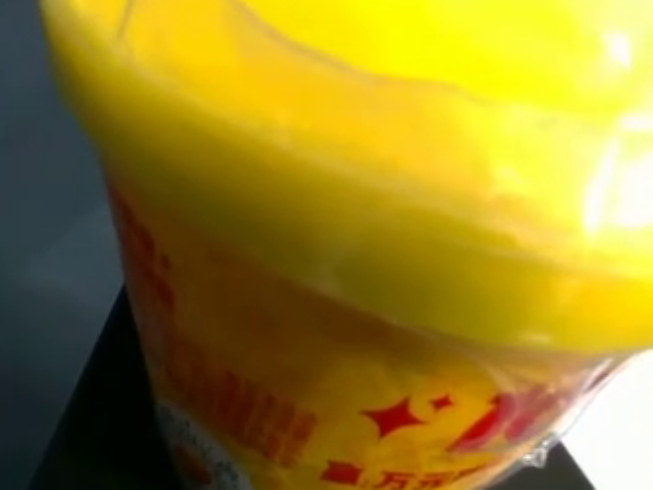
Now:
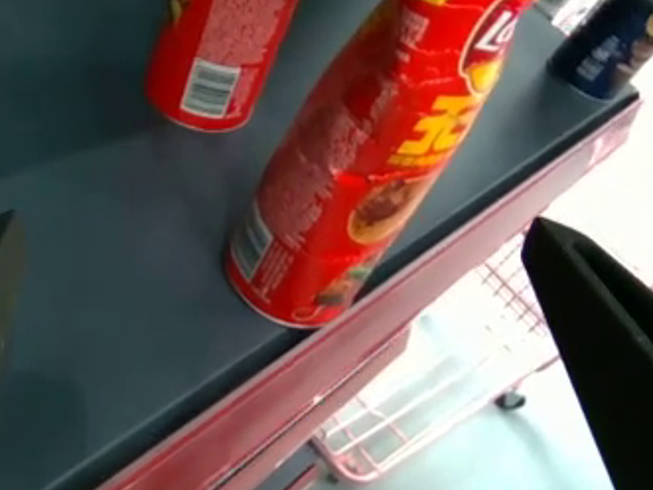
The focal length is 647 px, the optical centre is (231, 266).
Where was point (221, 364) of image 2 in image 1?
out of view
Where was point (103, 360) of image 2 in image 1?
out of view
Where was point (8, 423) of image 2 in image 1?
out of view
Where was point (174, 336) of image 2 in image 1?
out of view
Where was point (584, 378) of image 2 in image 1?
on the gripper
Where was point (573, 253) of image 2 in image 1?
on the gripper
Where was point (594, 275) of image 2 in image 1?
on the gripper
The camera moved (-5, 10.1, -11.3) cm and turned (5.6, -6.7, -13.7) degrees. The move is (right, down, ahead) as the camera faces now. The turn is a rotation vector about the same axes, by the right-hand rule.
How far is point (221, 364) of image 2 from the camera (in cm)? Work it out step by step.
Same point in image 1: out of view, so can't triangulate
Depth: about 27.1 cm
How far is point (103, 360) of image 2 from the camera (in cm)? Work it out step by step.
Same point in image 1: out of view, so can't triangulate
Depth: about 25.4 cm
